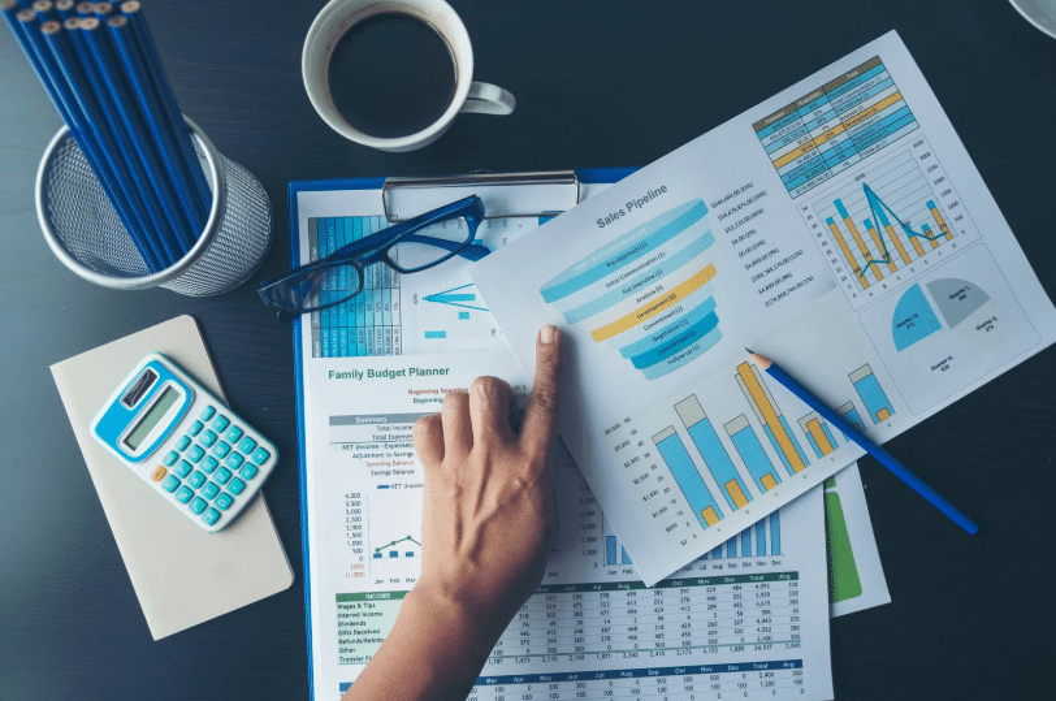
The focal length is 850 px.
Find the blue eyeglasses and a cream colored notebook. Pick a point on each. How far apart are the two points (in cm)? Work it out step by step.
Blue eyeglasses: at (379, 250), depth ≈ 50.1 cm
Cream colored notebook: at (150, 522), depth ≈ 51.7 cm
Gap in the image plane ≈ 21.7 cm
Depth gap = 51.7 - 50.1 = 1.6 cm
Distance = √(gap in the image plane² + depth gap²) = √(21.7² + 1.6²) = 21.8 cm
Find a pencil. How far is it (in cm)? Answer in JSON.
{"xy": [129, 134], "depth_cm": 39.3}
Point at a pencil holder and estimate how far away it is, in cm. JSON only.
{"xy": [115, 246], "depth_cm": 45.1}
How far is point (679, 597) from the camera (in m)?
0.528
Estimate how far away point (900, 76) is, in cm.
53.4
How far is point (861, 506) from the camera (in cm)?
53.6
